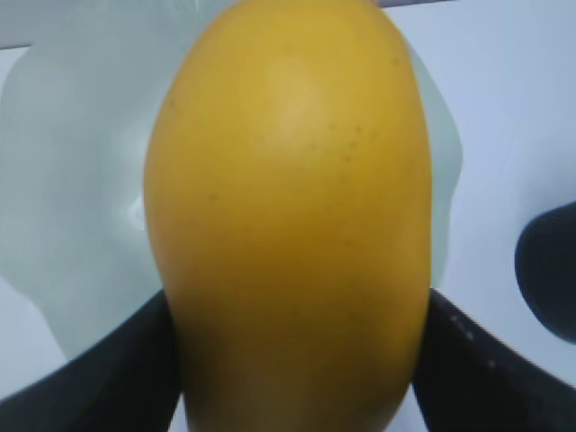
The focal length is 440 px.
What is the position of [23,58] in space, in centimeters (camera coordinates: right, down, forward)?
(-12.1, -6.5, 20.5)

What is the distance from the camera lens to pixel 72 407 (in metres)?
0.066

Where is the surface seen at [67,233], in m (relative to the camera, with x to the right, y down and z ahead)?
(-0.116, 0.018, 0.235)

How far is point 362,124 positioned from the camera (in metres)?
0.077

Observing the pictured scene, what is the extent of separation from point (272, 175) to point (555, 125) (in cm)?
28.7

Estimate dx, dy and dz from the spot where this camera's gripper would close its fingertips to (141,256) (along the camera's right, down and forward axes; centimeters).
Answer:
(-7.8, -0.2, 10.9)

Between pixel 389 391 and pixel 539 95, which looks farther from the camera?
pixel 539 95

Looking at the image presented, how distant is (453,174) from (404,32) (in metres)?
0.120

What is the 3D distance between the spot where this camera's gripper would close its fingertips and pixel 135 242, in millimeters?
136

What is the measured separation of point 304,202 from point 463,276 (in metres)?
0.211

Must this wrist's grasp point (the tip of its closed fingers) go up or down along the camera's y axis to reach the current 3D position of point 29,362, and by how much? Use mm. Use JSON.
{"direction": "down", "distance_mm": 47}

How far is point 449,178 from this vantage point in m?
0.233

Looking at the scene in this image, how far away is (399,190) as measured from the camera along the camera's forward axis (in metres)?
0.082

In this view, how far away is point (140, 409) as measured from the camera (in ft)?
0.284

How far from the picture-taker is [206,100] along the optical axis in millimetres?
79

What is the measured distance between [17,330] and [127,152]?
10.4 centimetres

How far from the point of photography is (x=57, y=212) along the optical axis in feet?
0.772

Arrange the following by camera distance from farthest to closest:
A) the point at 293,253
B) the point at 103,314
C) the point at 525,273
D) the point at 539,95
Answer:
the point at 539,95 → the point at 525,273 → the point at 103,314 → the point at 293,253

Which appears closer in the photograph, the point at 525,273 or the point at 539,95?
the point at 525,273

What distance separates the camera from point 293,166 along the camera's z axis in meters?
0.074

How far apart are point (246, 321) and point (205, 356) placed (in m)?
0.015

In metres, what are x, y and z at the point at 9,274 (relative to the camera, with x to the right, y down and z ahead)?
(-0.141, 0.038, 0.227)

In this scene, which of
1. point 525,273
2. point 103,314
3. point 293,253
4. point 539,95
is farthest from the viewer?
point 539,95

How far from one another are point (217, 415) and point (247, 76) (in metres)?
0.069

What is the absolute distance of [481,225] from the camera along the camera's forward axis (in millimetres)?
267

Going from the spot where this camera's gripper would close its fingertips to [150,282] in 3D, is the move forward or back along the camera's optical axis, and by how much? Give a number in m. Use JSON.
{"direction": "forward", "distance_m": 0.111}

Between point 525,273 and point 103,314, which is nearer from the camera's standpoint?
point 103,314
